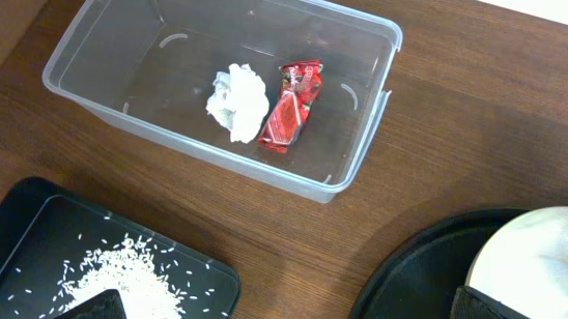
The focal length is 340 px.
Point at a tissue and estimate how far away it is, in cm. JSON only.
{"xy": [238, 103], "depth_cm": 37.5}
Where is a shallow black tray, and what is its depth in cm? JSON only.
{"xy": [404, 300], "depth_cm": 34.4}
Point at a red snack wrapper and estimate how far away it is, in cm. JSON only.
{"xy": [303, 81], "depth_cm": 39.2}
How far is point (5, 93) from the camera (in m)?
0.436
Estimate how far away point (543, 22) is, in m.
0.444
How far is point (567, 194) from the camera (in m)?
0.376
